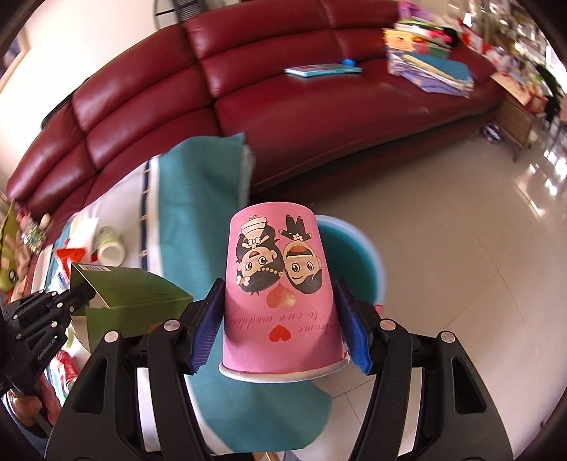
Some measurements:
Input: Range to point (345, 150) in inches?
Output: Roughly 23.3in
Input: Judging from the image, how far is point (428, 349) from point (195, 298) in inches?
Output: Roughly 10.8in
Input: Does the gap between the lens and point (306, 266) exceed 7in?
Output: No
